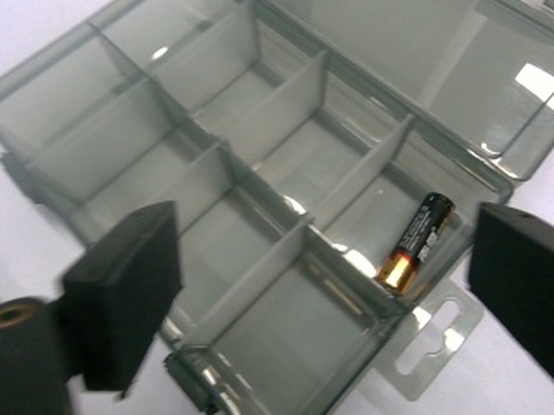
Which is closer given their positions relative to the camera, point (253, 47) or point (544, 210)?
point (544, 210)

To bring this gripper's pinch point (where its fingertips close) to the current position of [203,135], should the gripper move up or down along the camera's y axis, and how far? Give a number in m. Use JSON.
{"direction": "up", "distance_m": 0.037}

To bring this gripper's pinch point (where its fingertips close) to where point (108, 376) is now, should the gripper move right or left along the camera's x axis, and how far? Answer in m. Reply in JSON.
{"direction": "left", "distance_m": 0.042}

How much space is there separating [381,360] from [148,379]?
0.10m

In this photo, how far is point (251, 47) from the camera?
0.20 m

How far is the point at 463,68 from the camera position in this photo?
0.20 meters

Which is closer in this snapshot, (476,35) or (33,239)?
(33,239)

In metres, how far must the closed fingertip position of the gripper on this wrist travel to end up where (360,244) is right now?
0.07

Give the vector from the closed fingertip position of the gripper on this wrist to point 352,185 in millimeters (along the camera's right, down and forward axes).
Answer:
(19, -15, 44)

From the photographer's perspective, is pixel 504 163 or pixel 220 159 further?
pixel 504 163

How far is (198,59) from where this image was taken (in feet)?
0.59

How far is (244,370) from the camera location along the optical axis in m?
0.16

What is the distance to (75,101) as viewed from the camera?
0.20 m

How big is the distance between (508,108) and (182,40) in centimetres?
18.8

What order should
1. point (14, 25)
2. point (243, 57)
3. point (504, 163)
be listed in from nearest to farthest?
point (504, 163) < point (243, 57) < point (14, 25)

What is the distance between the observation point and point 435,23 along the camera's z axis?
217 millimetres

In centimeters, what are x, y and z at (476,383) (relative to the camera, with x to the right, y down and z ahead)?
(8.3, 7.3, 15.3)

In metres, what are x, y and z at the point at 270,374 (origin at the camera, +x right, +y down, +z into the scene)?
(-0.002, 0.071, 0.159)

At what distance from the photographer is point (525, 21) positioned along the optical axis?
0.21m

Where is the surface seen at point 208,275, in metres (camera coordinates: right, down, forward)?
(-0.031, 0.032, 0.175)

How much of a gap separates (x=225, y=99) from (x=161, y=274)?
14.4 cm

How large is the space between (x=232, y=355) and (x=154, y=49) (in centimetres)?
17.9

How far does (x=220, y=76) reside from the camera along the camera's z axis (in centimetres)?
20.1

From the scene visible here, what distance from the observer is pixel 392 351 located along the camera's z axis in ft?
0.42

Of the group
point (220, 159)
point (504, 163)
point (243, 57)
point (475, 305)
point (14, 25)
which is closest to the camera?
point (475, 305)

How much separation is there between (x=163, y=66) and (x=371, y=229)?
120mm

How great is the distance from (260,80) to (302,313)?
12.9 centimetres
